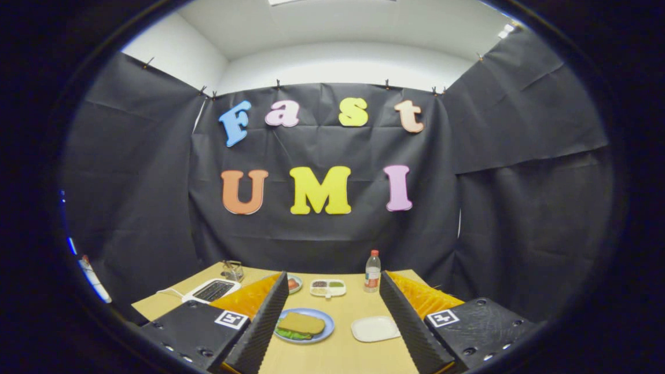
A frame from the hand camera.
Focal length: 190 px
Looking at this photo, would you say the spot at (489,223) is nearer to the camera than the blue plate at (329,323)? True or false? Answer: False.
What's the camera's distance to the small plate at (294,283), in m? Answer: 0.737 meters.
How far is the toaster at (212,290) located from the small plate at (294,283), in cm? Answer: 43.9 centimeters.
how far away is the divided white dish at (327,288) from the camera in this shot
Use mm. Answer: 716 millimeters.
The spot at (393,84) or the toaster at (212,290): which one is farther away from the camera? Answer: The spot at (393,84).
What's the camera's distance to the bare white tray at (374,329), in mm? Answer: 403 millimeters.
